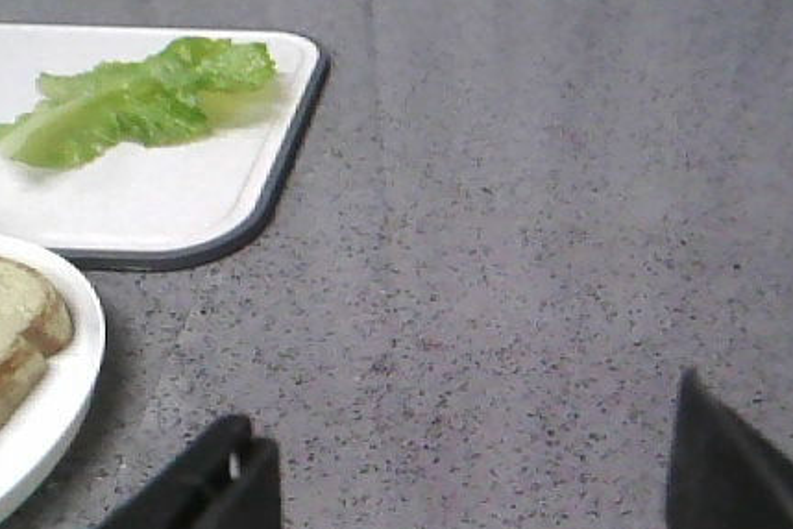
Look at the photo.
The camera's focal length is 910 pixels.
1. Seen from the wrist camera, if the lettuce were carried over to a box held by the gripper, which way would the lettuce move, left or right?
right
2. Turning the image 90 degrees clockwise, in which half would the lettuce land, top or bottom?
top
